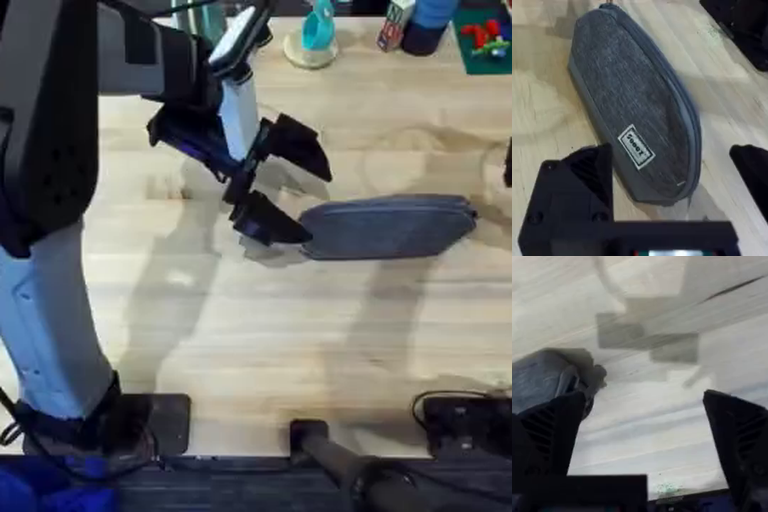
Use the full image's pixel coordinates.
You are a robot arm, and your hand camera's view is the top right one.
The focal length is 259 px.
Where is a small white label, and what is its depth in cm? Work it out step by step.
Location: (636, 148)
Opposite edges: (623, 131), (647, 163)
Apparent size = √((647 − 623)² + (163 − 131)²) = 40 px
Actual size ≈ 3.6 cm
Depth = focal length × actual size / apparent size = 259 × 3.6 / 40 = 23.3 cm
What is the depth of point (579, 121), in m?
0.289
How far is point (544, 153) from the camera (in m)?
0.260
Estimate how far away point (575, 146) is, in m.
0.270
